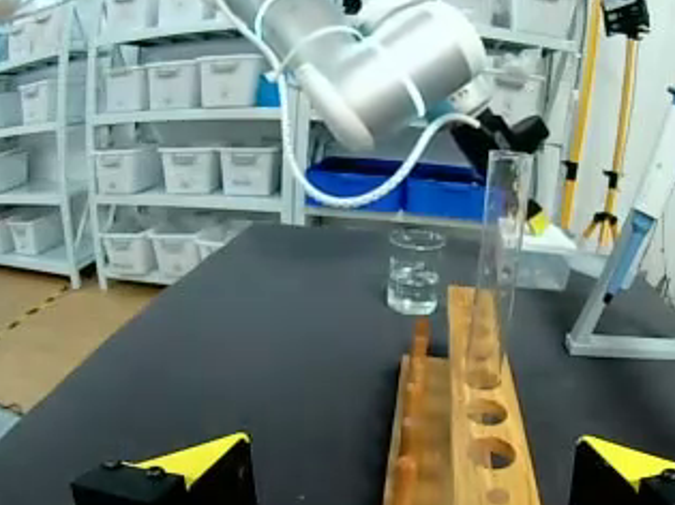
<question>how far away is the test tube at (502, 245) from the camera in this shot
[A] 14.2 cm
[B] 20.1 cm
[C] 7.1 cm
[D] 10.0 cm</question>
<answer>[B]</answer>
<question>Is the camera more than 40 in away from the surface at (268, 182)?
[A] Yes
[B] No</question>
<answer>[A]</answer>
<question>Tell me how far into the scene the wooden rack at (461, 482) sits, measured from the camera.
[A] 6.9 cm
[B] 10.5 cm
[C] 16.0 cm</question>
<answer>[C]</answer>
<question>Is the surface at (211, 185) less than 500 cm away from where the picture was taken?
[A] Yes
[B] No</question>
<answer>[A]</answer>
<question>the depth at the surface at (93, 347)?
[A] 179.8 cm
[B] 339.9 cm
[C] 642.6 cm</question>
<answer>[A]</answer>
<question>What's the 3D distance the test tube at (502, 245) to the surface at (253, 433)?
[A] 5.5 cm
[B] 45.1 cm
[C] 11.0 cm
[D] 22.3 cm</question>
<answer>[D]</answer>
